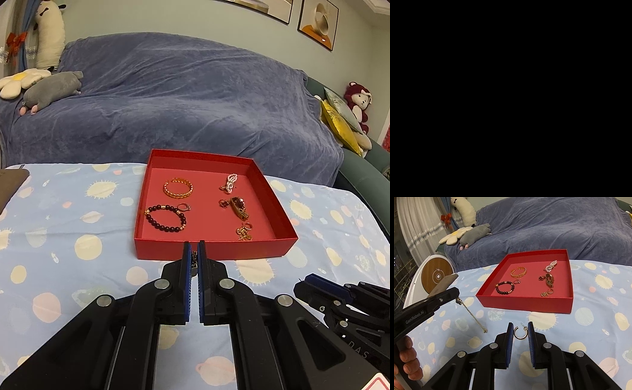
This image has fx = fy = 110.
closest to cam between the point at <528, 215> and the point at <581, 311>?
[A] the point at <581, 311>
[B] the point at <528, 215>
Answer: A
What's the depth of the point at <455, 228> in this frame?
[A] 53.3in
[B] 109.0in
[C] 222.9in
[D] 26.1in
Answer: A
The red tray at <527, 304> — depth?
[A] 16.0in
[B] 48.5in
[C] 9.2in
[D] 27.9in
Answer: C
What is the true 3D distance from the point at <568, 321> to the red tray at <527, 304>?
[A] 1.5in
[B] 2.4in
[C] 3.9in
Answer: C
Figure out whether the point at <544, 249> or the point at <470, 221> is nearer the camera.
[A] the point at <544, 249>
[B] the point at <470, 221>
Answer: A
